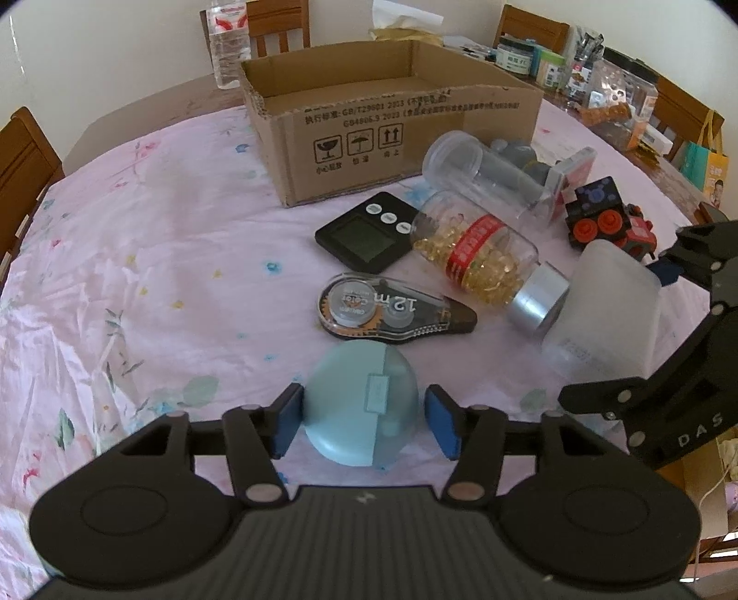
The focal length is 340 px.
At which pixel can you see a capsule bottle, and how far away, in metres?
(479, 258), 0.170 metres

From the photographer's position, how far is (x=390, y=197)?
0.782ft

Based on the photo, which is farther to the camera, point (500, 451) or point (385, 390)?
point (385, 390)

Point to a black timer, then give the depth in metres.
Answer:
[364, 235], 0.217 metres

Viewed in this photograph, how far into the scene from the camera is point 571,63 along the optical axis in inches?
16.44

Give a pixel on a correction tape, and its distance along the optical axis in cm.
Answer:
[387,311], 18.1 cm

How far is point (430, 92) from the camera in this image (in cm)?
20.7

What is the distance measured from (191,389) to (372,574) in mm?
151

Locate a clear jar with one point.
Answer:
[485, 166]

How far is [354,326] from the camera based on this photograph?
0.587 ft

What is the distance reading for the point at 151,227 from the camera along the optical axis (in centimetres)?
23.2

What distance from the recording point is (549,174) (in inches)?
7.89

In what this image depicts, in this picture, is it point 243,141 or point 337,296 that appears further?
point 243,141

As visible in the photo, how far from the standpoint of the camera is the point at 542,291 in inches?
6.09

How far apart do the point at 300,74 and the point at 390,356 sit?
0.394 metres

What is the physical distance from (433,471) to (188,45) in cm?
139.5

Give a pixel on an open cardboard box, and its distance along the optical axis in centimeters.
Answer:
(392, 120), 21.6 centimeters

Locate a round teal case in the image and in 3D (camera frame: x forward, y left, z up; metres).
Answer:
[360, 415], at (0.134, 0.002, -0.042)

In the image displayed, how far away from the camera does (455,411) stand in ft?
0.354

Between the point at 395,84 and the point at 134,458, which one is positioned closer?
the point at 134,458

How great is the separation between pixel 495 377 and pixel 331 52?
1.390 feet

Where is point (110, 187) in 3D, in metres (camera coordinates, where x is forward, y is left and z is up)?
(0.277, 0.273, 0.132)

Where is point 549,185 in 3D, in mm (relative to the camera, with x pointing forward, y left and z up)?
(205, -129, 88)
